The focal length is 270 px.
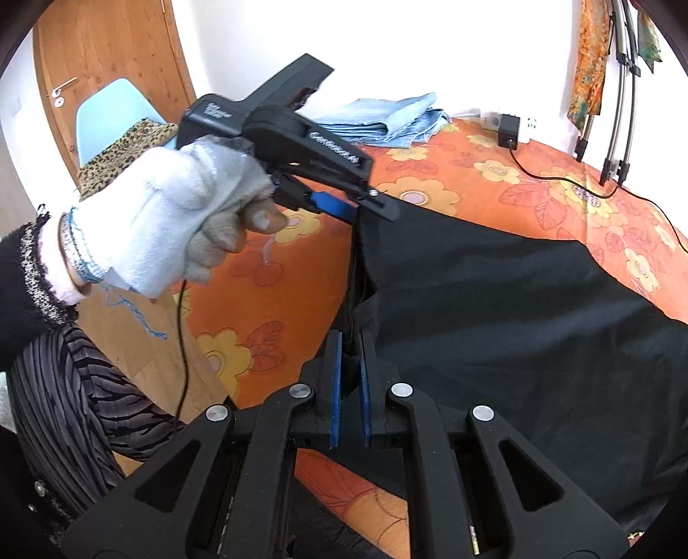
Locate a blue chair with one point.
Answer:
(112,120)

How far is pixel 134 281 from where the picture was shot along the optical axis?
124 millimetres

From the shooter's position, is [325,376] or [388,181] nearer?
[325,376]

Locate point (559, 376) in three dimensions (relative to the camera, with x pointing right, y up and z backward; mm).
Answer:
(149, -73, -128)

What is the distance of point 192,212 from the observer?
137 millimetres

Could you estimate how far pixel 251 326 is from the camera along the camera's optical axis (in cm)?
20.2

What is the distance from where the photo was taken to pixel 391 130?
0.366 meters

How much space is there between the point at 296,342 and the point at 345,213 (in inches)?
5.08

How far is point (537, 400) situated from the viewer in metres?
0.123

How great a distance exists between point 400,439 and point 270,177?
0.530ft

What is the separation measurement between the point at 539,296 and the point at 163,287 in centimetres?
26.9

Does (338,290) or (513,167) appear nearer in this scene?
(338,290)

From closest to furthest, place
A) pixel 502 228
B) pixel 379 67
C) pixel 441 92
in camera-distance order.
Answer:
1. pixel 502 228
2. pixel 441 92
3. pixel 379 67

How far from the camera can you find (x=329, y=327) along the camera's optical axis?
0.192 m

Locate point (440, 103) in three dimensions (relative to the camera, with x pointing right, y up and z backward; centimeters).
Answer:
(22.8, 40.1, -51.4)

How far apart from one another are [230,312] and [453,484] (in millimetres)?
214

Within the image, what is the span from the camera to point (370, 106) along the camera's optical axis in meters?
0.523

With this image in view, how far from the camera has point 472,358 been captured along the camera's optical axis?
15.3cm
